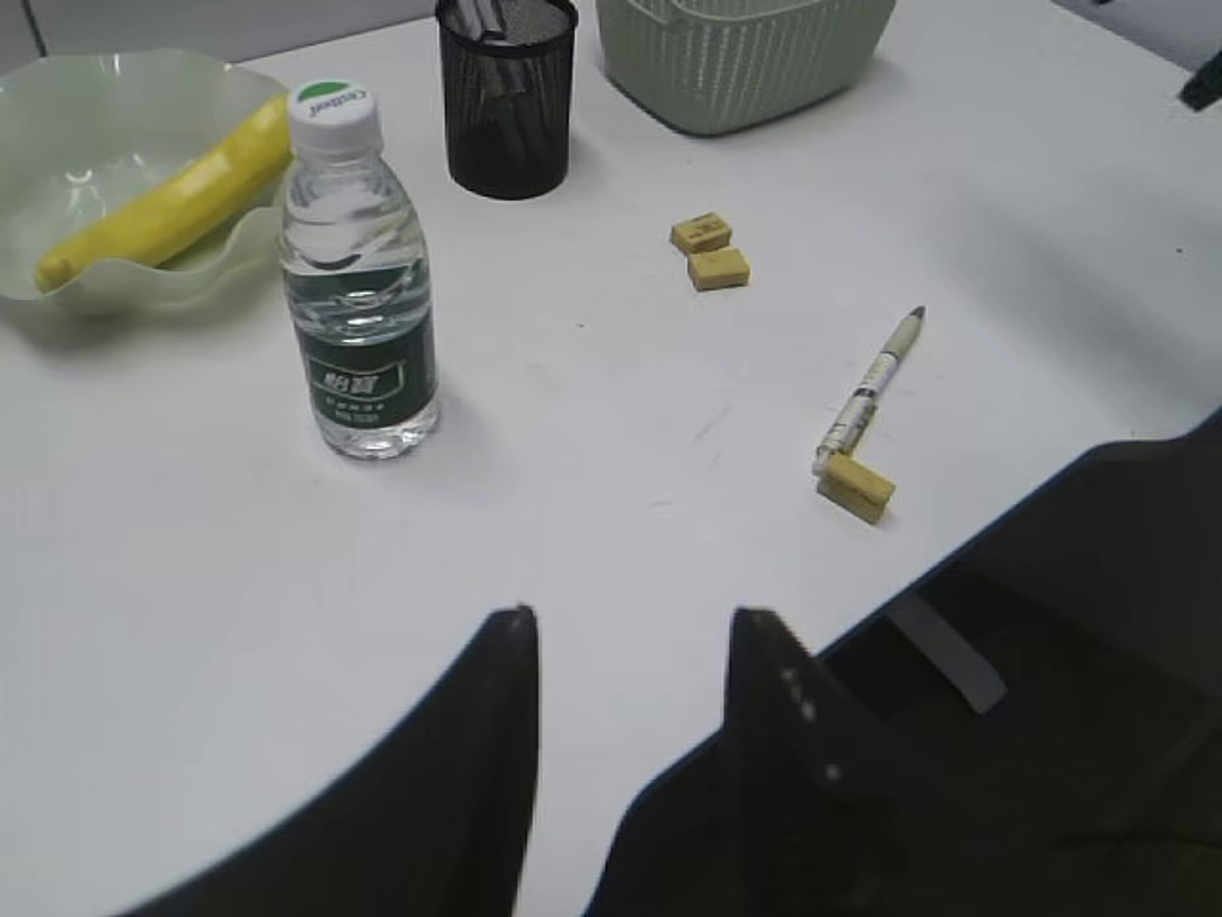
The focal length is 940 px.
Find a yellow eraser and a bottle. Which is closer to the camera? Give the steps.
Yellow eraser: pixel (850, 486), depth ≈ 43.5 cm
Bottle: pixel (354, 256), depth ≈ 35.2 cm
Depths: 35.2 < 43.5
Answer: bottle
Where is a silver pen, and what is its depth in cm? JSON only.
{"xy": [854, 415], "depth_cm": 47.5}
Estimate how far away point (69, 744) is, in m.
0.343
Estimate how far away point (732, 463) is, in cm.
45.7
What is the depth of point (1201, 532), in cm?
94.4
